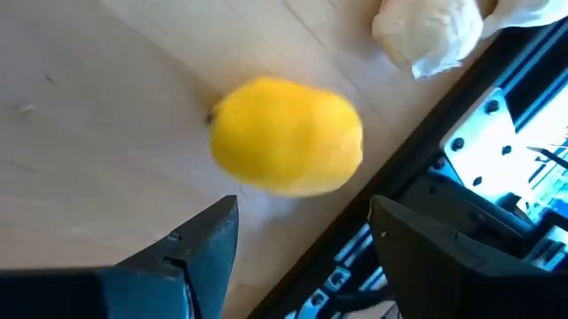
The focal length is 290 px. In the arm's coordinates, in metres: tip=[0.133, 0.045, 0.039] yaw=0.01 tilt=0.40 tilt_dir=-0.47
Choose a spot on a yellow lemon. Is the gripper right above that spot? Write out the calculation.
Yellow lemon: at (287, 128)
Where the gripper would land: (304, 196)
Offset right in the image ~ -0.005 m
Offset up in the image ~ 0.029 m
Image right, in the arm's axes = (cos(yaw), sin(yaw)) = (cos(0.01), sin(0.01)) = (1.000, 0.010)
Image up, in the arm's axes = (-sin(yaw), cos(yaw)) = (-0.010, 1.000)
Move = offset right * image right + offset up * image up = -0.005 * (1.000, 0.010) + 0.029 * (-0.010, 1.000) = (-0.005, 0.029) m
New position = tip + move = (0.133, 0.045) + (-0.005, 0.029) = (0.128, 0.074) m
Length of the move = sqrt((-0.005)**2 + 0.029**2) = 0.029 m
Lined up (within 0.02 m)? 0.029 >= 0.02, so no
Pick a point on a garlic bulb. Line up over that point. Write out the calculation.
Garlic bulb: at (427, 30)
Where the gripper would land: (304, 196)
Offset right in the image ~ 0.065 m
Offset up in the image ~ 0.056 m
Image right, in the arm's axes = (cos(yaw), sin(yaw)) = (cos(0.01), sin(0.01)) = (1.000, 0.010)
Image up, in the arm's axes = (-sin(yaw), cos(yaw)) = (-0.010, 1.000)
Move = offset right * image right + offset up * image up = 0.065 * (1.000, 0.010) + 0.056 * (-0.010, 1.000) = (0.064, 0.057) m
New position = tip + move = (0.133, 0.045) + (0.064, 0.057) = (0.197, 0.102) m
Length of the move = sqrt(0.064**2 + 0.057**2) = 0.086 m
Lined up to begin with (within 0.02 m)? 0.086 >= 0.02, so no
